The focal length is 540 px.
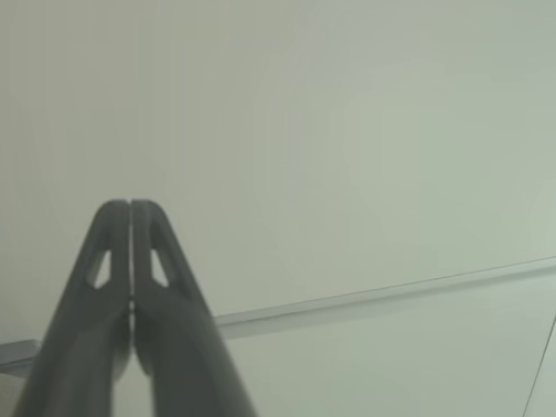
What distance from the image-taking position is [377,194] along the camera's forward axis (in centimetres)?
87.6

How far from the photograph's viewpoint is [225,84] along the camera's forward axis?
0.70 meters

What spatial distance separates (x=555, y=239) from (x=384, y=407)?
0.47m

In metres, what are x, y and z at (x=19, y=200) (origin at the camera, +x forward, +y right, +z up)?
(0.751, -0.379, 0.007)

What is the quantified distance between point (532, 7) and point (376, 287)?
50.3cm

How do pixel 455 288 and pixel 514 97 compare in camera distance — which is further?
pixel 455 288

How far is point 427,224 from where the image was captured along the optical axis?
3.076ft

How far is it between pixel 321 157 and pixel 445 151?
172 millimetres

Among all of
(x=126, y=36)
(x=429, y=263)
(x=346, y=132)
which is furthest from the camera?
(x=429, y=263)

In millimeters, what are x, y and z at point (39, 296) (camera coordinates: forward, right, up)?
(894, -406, -157)

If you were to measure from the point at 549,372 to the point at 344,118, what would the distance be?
2.484 feet

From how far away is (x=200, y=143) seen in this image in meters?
0.75

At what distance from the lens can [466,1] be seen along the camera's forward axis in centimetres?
68.1

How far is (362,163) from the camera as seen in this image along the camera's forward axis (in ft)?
2.72

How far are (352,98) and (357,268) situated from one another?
336mm

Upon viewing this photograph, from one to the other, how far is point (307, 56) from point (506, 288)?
56.2cm

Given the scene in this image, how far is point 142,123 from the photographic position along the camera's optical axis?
71.0 centimetres

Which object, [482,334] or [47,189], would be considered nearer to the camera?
[47,189]

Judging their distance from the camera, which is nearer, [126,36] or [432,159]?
[126,36]

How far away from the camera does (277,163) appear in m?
0.80

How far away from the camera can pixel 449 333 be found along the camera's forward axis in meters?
1.09

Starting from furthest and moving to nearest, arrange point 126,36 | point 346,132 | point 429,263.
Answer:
point 429,263 → point 346,132 → point 126,36

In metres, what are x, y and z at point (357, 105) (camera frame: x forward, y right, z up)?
(0.757, 0.103, 0.137)
